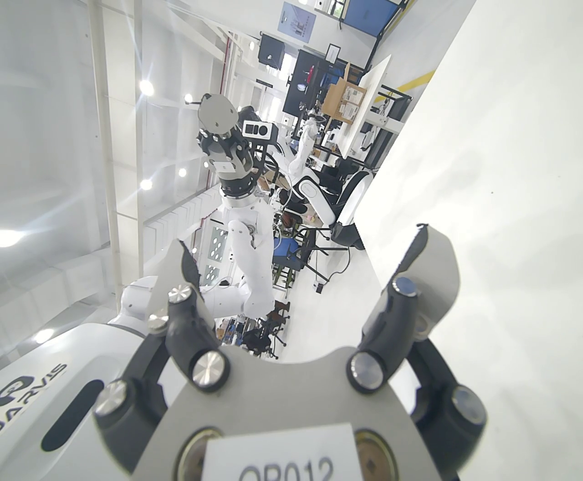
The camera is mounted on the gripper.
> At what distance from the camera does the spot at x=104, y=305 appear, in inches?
157.7 inches.
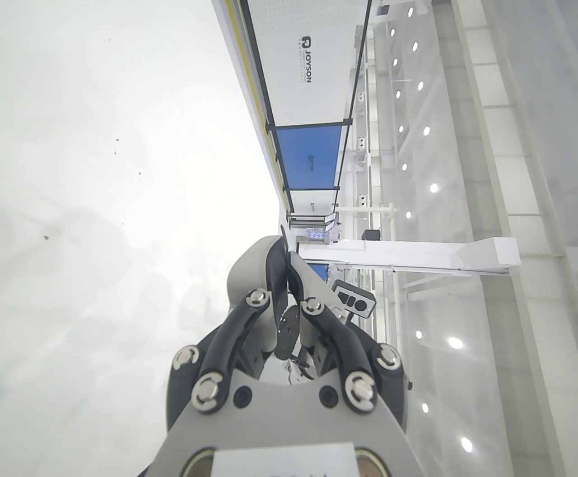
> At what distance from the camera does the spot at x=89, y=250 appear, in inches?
5.7 inches.
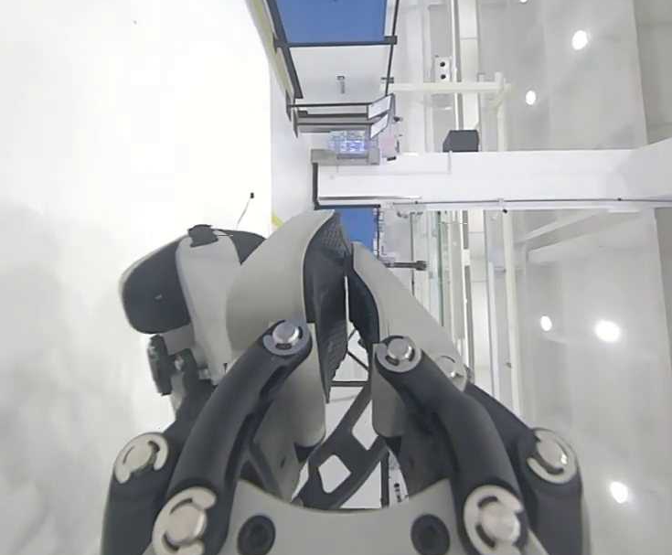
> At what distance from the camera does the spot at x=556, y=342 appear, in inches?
174.5 inches.
